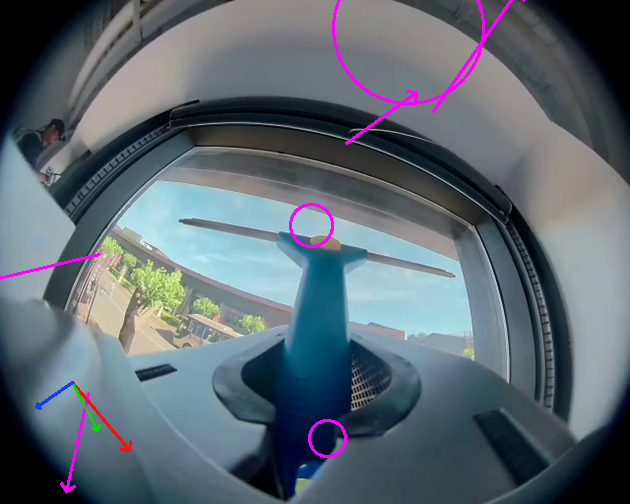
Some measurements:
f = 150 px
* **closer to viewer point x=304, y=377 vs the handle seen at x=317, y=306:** point x=304, y=377
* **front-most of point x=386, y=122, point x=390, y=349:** point x=390, y=349
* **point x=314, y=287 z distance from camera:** 9.6 cm
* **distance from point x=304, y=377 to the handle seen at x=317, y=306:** 4.0 cm
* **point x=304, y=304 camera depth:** 8.9 cm
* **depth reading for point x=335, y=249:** 11.9 cm
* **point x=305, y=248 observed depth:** 11.8 cm
